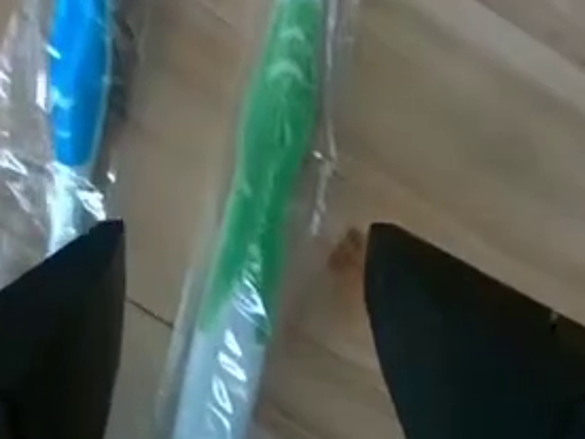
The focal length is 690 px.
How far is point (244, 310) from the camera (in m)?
0.130
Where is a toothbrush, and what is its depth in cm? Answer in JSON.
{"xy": [225, 355], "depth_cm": 13.2}
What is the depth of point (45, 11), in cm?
12.7
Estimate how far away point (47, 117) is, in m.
0.130
